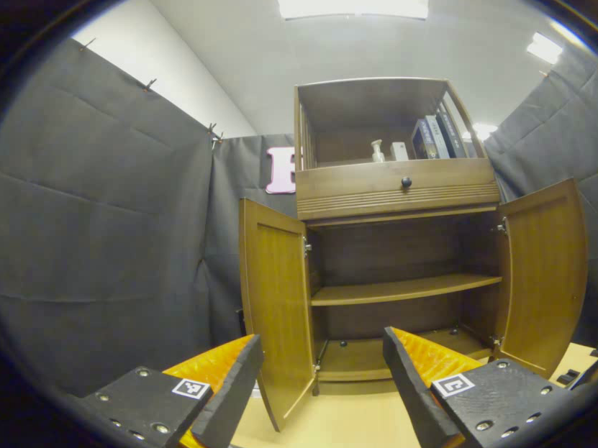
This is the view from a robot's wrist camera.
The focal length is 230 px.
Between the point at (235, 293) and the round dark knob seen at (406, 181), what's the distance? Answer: about 13.8 centimeters
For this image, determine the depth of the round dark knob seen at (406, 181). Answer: about 7.0 centimeters
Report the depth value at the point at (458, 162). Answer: about 6.8 centimeters
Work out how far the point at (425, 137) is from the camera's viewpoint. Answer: about 9.5 centimeters
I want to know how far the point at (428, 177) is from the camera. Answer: about 7.0 centimeters
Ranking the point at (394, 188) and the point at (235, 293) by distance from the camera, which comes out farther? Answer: the point at (235, 293)
